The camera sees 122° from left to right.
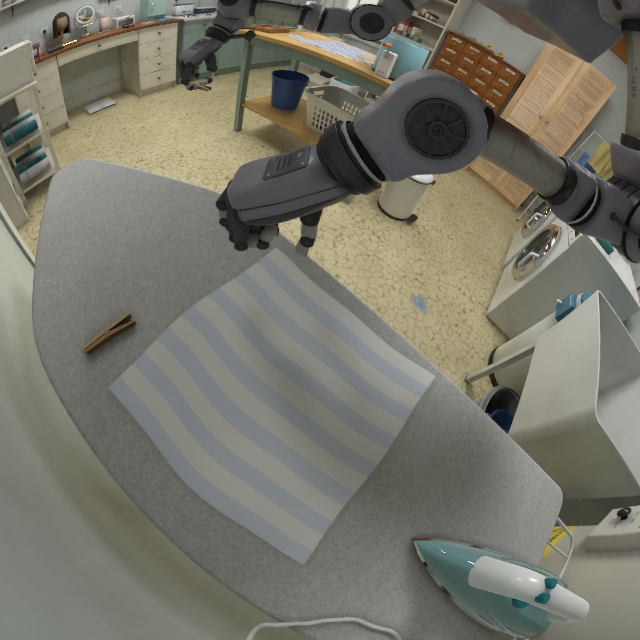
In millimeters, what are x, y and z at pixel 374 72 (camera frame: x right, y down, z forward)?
(271, -1230, 1125)

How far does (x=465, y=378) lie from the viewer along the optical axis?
4.750 feet

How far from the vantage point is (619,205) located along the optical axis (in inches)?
7.59

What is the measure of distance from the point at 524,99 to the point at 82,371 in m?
3.32

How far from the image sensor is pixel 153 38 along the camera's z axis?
1593 mm

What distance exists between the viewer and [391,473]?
0.31m

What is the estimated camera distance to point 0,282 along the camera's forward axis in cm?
38.2

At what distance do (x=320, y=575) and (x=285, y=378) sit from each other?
22.6 centimetres

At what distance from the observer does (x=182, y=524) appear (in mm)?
229

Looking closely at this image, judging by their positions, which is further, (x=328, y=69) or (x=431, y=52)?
(x=431, y=52)

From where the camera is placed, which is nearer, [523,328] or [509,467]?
[509,467]

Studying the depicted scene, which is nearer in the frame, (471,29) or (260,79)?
(471,29)

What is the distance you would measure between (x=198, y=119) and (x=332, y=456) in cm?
270.6

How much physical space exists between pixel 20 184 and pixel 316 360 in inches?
94.55

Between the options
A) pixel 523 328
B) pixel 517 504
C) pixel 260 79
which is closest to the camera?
pixel 517 504

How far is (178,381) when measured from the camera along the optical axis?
11.66 inches

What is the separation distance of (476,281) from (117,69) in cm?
401.3

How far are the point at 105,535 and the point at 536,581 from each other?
0.45 meters

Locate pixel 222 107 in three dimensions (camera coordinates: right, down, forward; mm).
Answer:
(-889, -1937, 2170)

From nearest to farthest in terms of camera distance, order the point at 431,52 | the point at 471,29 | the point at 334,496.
the point at 334,496 → the point at 471,29 → the point at 431,52

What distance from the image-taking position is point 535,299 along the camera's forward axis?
139.3cm

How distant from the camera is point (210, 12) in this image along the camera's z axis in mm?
1897

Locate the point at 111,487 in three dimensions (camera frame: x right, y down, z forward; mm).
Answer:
(-325, 261, 339)
